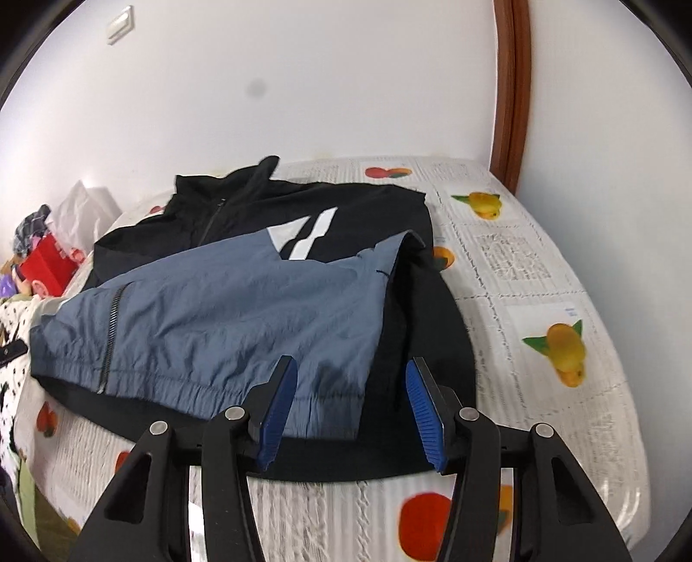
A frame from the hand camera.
The spot at pixel (531,368) has a depth from the camera of 7 inches.
The camera depth at the spot at pixel (321,491) is 5 inches.
From the viewpoint of this photo, the spot at pixel (303,244) is 11 inches away.
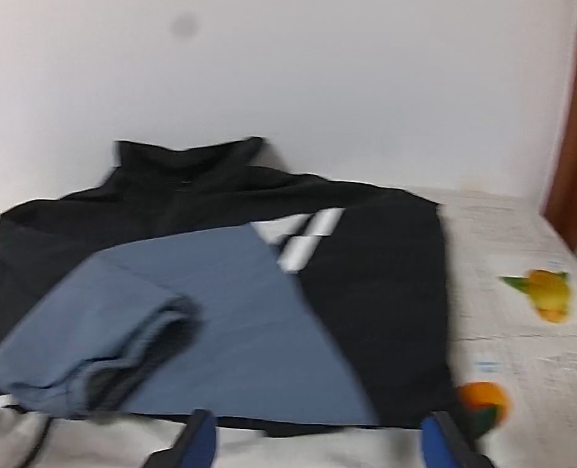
The spot at pixel (205,381) has a depth from the camera of 9 inches.
The camera depth at the spot at pixel (147,388) is 9 inches.
From the viewpoint of this photo, the spot at pixel (298,397) is 8 inches away.
